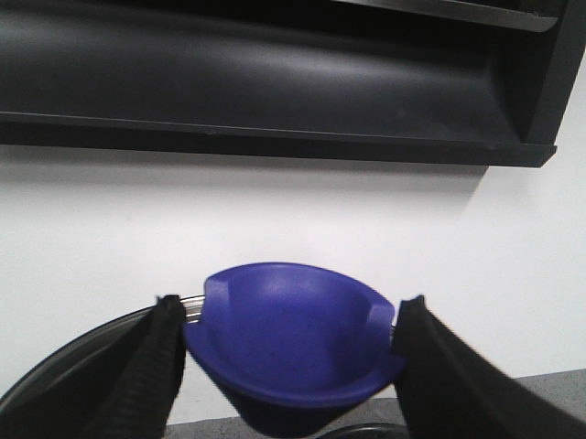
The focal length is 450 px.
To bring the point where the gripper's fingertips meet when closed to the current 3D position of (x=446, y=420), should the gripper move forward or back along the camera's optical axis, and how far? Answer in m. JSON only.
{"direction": "back", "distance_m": 0.032}

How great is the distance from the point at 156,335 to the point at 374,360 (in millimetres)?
59

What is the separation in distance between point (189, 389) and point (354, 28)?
38.2 cm

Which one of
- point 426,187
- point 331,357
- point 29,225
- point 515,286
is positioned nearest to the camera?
point 331,357

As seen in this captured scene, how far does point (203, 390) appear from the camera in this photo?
0.472 metres

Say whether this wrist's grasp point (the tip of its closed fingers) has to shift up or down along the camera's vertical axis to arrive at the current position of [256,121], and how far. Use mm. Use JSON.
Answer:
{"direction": "up", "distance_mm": 95}

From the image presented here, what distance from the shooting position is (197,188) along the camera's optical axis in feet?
1.335

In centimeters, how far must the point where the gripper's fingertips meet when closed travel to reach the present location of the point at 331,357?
2.2

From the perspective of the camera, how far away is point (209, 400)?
47.8 cm

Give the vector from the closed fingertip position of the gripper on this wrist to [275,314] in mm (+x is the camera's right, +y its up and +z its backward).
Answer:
(-5, -2, -25)

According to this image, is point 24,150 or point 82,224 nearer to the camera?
point 24,150

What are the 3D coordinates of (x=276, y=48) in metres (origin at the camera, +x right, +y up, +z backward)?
(-0.013, 0.122, -0.363)

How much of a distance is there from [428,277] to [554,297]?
0.629 ft

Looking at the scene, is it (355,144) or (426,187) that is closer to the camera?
(355,144)

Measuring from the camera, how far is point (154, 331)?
0.294ft

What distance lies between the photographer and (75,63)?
1.034ft

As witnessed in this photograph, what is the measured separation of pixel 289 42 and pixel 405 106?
113 mm

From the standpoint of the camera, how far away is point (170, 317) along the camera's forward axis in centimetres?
9.7

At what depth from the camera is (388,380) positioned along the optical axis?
0.104 meters

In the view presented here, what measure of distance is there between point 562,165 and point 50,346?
560 mm

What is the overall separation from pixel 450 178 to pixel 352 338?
0.385 meters

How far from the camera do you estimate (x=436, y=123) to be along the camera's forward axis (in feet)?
1.300

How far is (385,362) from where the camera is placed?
111 millimetres

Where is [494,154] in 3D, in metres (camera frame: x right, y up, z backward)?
(0.181, 0.042, -0.408)

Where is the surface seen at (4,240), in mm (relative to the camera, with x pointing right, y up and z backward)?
(-236, -32, -372)

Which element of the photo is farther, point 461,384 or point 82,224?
point 82,224

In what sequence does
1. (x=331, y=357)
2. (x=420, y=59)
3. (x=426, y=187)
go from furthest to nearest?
(x=426, y=187), (x=420, y=59), (x=331, y=357)
